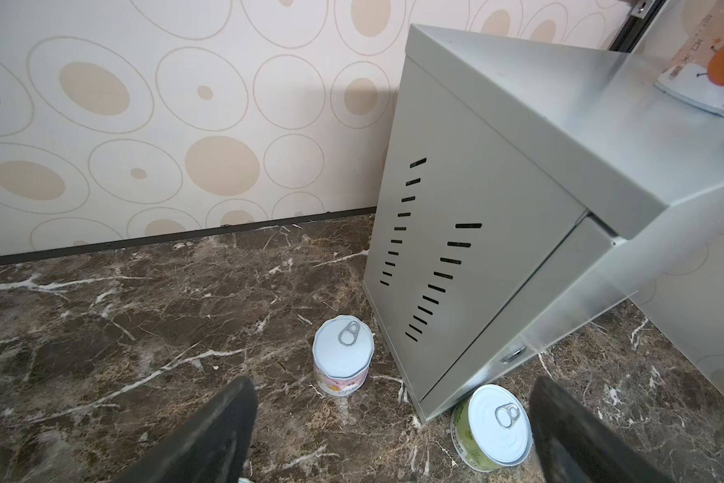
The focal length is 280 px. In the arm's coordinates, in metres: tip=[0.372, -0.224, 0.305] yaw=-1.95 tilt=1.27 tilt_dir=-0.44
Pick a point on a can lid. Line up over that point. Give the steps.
Can lid: pixel (498, 415)
Spot straight below the gripper: below the picture
Error right in the picture ≈ 0.175 m
Error up in the picture ≈ 0.061 m
Picture right, in the arm's axes = (cos(yaw), sin(yaw)) = (cos(-1.95), sin(-1.95)) = (-0.370, -0.929)
Picture up, in the arm's axes = (-sin(yaw), cos(yaw)) = (0.929, -0.370)
Move = error right × picture right + error up × picture up = 0.175 × (-0.370, -0.929) + 0.061 × (0.929, -0.370) = (-0.008, -0.185) m
New position = tip + move = (0.372, -0.224) + (-0.008, -0.185) = (0.364, -0.409) m
Distance to move = √((-0.008)² + (-0.185)²) = 0.185 m
Lined up already (within 0.02 m)? 0.185 ≥ 0.02, so no
